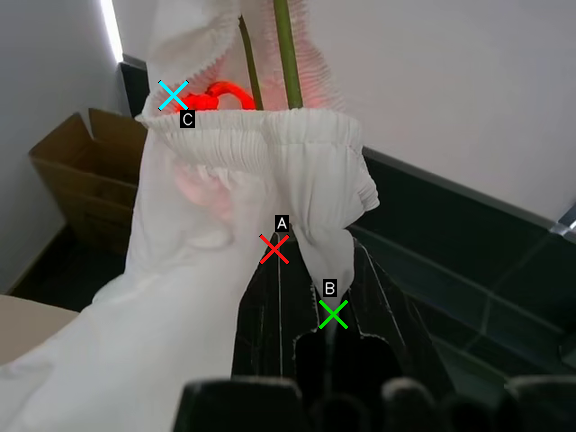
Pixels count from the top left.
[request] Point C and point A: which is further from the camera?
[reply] Point C
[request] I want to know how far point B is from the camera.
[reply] 0.066 metres
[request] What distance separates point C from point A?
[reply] 0.089 metres
